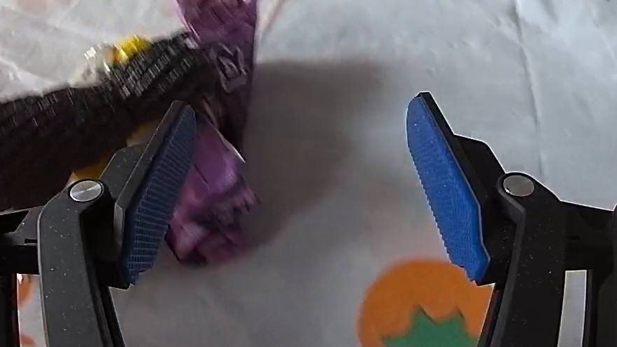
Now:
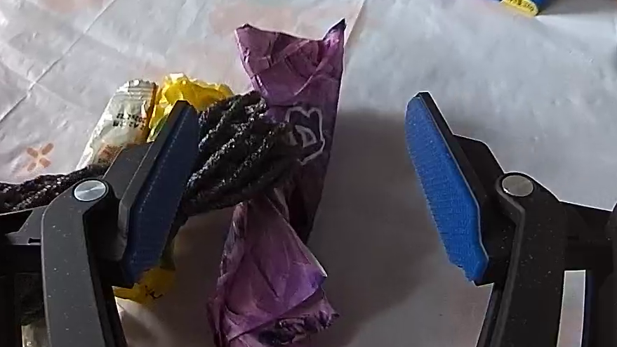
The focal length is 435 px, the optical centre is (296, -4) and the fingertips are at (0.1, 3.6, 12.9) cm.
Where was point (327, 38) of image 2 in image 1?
out of view
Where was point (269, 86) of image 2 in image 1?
[200, 31]
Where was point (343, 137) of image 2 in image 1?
[265, 78]
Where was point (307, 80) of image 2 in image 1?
[226, 24]
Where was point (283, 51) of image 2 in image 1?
[208, 4]
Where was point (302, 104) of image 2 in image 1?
[223, 42]
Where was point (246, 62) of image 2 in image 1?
[181, 16]
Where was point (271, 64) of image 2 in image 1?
[200, 15]
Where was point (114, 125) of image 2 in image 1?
[84, 78]
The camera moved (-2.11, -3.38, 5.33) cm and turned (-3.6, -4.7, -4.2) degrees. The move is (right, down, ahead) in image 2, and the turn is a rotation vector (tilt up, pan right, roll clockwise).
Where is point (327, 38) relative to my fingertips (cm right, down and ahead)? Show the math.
In image 1: out of view, so can't triangulate
Depth ≈ 18.6 cm
Right of the camera = (x − centre x) × depth ÷ focal length = (327 − 296) × 18.6 ÷ 435 = 1.3 cm
Down from the camera = (y − centre y) × depth ÷ focal length = (38 − (-4)) × 18.6 ÷ 435 = 1.8 cm
From the fingertips = (right, down, depth) − fingertips = (1.3, 1.8, 18.6) − (0.1, 3.6, 12.9) = (1.2, -1.8, 5.7) cm
If I closed now, would that point be between the fingertips? no
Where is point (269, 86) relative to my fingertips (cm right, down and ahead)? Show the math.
In image 1: (200, 31)
Lens distortion: small
Without the rotation = (200, 31) rotated by (3.6, 4.7, 4.2) degrees = (236, -2)
Disparity in y = -2 − 86 = -88 px
Pixels from centre = -2 − (-4) = 2 px
Depth = (focal length × move down − pixels from centre × move ahead) ÷ disparity = (435 × (-3.38) − 2 × 5.33) ÷ (-88) = (-1470.3 − 10.66) ÷ (-88) = -1480.96 ÷ (-88) = 16.8 cm
Right of the camera = (x − centre x) × depth ÷ focal length = (269 − 296) × 16.8 ÷ 435 = -1.0 cm
Down from the camera = (y − centre y) × depth ÷ focal length = (86 − (-4)) × 16.8 ÷ 435 = 3.5 cm
From the fingertips = (right, down, depth) − fingertips = (-1.0, 3.5, 16.8) − (0.1, 3.6, 12.9) = (-1.1, -0.1, 3.9) cm
If I closed now, would that point be between the fingertips? no
